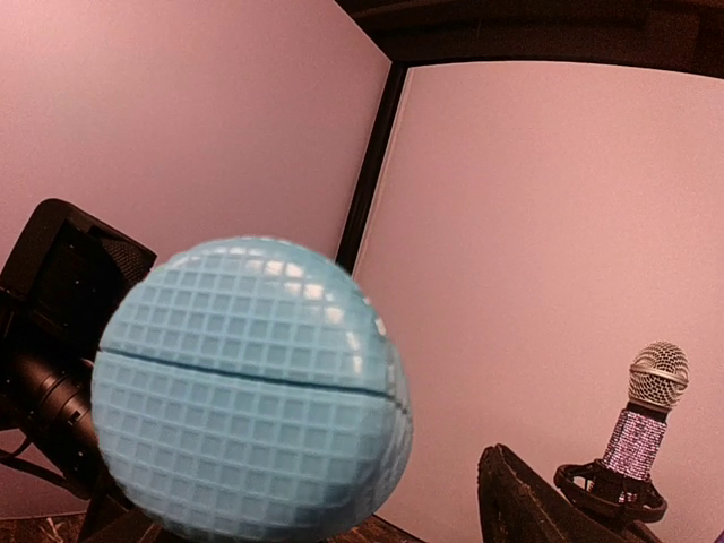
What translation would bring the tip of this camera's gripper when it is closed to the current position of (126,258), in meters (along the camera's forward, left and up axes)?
(0.067, 0.106, 0.058)

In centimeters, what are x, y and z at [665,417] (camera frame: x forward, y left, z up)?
(20.2, -22.7, -10.5)

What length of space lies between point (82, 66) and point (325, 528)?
52.1 centimetres

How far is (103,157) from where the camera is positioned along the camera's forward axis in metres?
0.40

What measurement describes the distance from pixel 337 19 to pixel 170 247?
53.9cm

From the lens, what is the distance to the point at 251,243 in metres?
0.06

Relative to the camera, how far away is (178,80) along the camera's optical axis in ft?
1.48

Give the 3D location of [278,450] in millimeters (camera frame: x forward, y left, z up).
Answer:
(50, 10, -25)

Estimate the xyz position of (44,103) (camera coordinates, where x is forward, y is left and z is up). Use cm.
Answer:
(32.0, 35.4, 19.5)

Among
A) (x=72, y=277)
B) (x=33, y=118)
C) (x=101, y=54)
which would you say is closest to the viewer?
(x=72, y=277)

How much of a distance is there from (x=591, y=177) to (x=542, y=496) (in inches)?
25.42

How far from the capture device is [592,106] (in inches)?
22.18

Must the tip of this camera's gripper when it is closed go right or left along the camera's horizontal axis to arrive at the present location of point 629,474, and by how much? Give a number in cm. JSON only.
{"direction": "right", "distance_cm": 19.6}

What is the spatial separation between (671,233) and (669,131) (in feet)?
0.60

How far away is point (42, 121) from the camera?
324 mm

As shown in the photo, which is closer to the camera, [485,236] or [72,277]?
[72,277]

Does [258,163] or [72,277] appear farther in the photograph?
[258,163]

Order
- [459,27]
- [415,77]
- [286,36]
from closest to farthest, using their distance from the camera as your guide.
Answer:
[286,36]
[415,77]
[459,27]

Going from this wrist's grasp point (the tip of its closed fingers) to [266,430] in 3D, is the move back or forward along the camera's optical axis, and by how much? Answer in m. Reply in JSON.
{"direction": "back", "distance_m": 0.042}

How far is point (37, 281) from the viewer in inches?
5.53

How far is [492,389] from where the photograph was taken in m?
0.59

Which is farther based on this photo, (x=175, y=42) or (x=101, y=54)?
(x=175, y=42)

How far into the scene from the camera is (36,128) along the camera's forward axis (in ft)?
1.05

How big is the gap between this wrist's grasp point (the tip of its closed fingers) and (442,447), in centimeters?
60.2

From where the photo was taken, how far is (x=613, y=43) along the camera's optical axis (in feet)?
5.51

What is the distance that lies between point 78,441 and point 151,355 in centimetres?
13.0

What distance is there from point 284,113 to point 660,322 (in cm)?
69.4
